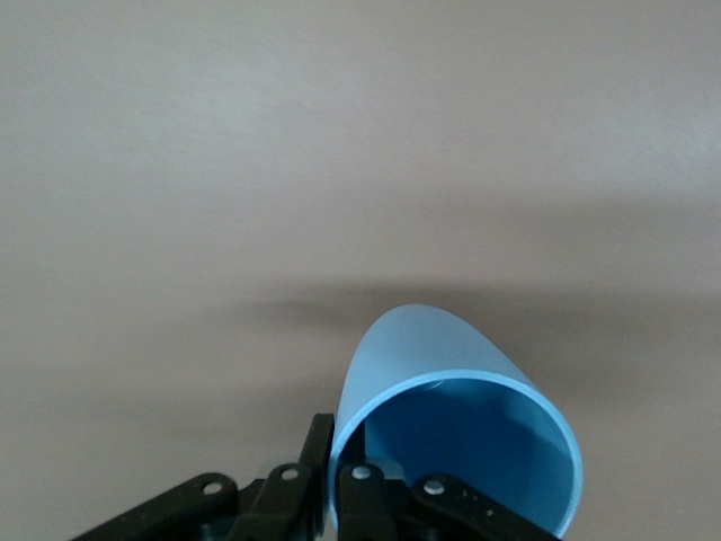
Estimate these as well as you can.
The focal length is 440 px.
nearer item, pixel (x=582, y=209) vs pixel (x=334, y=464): pixel (x=334, y=464)
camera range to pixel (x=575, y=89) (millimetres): 280
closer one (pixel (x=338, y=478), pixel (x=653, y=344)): pixel (x=338, y=478)
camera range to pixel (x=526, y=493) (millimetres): 163
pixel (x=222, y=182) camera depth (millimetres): 276
